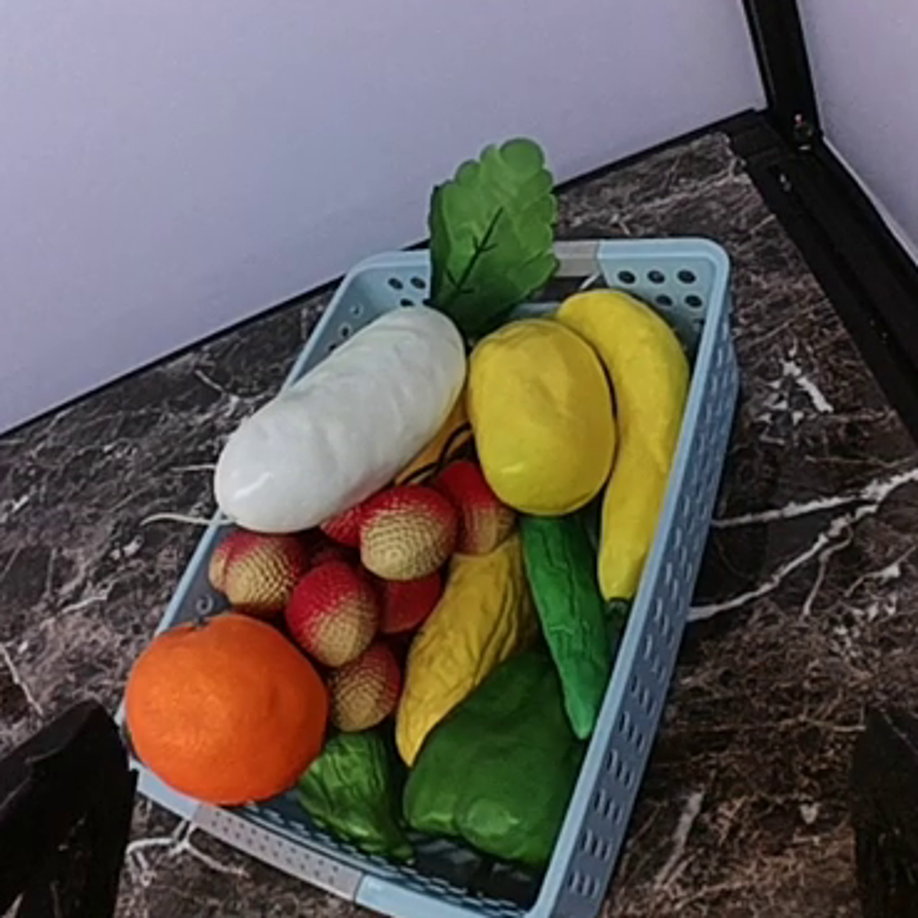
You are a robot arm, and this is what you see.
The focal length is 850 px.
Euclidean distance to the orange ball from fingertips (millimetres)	202
